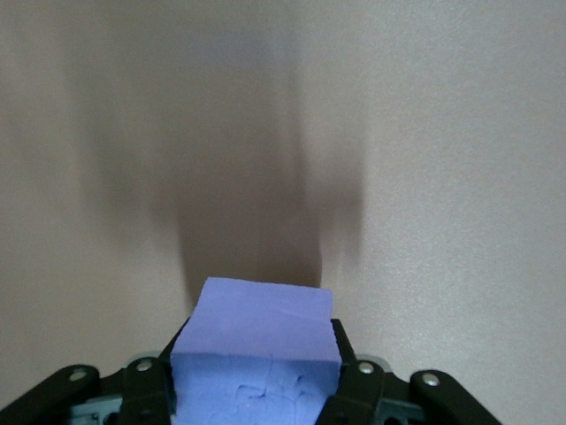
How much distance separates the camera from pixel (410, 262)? 175 mm
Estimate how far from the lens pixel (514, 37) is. 145 mm
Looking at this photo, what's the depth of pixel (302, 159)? 170 mm
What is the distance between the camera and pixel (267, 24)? 157 mm
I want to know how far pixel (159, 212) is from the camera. 187 mm
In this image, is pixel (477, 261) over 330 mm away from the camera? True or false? False
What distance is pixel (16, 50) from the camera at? 176 mm
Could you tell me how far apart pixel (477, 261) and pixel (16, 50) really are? 258 mm
